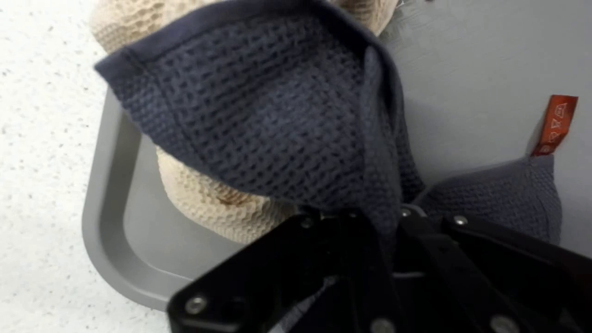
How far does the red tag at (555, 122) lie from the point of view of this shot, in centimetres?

21.2 centimetres.

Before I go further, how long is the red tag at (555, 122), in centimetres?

3.9 centimetres.

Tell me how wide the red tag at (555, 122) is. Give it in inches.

0.6 inches.

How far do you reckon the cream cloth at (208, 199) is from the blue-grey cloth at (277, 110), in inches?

3.3 inches.

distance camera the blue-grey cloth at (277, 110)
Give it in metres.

0.125 metres.

